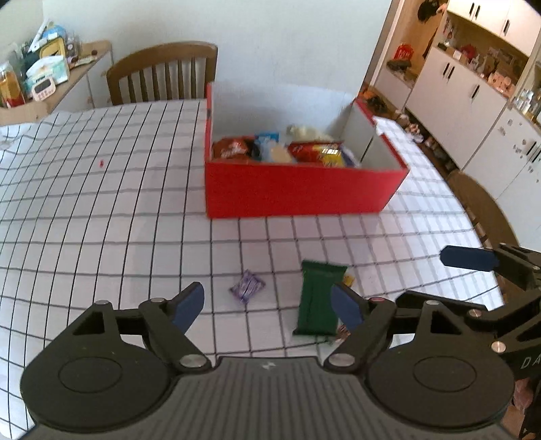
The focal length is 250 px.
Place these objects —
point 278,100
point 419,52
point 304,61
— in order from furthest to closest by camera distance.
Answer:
point 419,52 > point 304,61 > point 278,100

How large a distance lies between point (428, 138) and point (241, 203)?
257.4 cm

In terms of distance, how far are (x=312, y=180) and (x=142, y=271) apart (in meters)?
0.24

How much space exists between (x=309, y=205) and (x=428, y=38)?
3.05 m

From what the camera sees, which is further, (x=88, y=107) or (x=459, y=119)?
(x=459, y=119)

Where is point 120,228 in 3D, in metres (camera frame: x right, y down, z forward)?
(-0.205, 0.004, 0.310)

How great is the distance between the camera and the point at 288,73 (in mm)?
1099

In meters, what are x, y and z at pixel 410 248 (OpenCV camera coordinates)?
(0.236, 0.038, 0.370)

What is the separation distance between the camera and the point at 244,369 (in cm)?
5.6

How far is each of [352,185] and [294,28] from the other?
101.7 cm

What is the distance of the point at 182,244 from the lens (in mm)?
314

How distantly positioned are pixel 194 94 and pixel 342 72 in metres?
0.77

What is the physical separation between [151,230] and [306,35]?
1129 millimetres

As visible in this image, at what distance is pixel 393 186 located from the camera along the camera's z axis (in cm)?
33.5

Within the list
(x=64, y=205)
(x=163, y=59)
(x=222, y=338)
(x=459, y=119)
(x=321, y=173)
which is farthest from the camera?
(x=459, y=119)

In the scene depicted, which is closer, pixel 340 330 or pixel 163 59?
pixel 340 330

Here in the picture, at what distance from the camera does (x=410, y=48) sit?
2.10m

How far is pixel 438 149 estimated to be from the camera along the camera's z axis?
1987mm

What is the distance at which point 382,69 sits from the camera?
2.39 m

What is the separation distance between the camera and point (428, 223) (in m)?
0.41

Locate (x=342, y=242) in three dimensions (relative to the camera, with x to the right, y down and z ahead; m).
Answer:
(0.108, 0.025, 0.355)

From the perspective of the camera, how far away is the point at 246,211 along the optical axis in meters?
0.34
